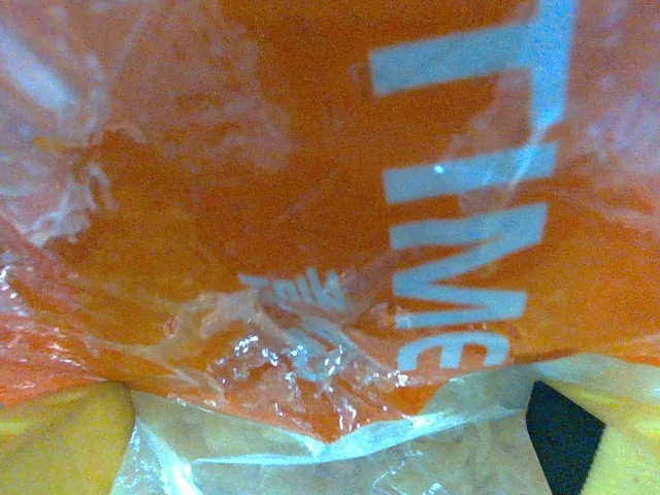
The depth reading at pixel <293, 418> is 8.9 cm.
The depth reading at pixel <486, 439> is 9.4 cm.
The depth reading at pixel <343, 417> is 8.9 cm.
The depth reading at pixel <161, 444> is 9.8 cm.
